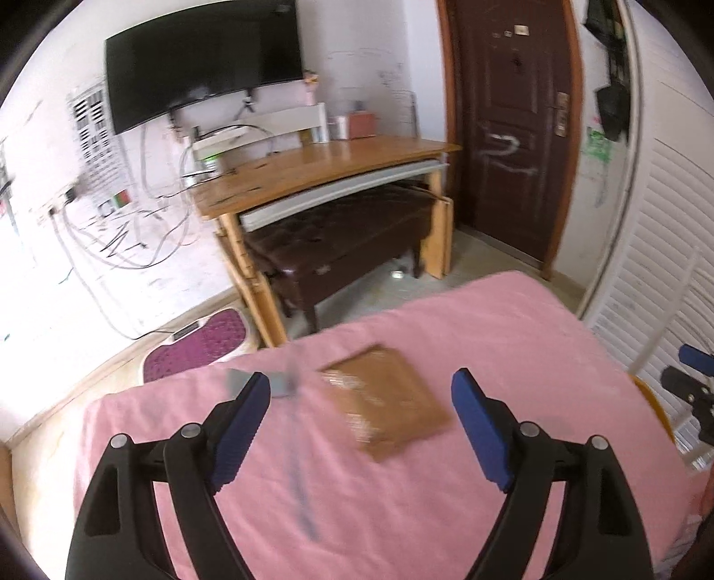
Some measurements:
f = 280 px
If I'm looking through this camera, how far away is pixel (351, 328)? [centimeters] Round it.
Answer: 26 cm.
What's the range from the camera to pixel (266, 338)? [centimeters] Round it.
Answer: 102 cm.
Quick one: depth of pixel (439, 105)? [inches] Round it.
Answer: 56 in.
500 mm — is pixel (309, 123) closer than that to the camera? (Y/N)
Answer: N.
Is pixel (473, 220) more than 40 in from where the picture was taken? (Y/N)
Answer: Y.
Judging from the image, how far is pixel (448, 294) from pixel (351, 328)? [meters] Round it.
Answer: 0.11 m.
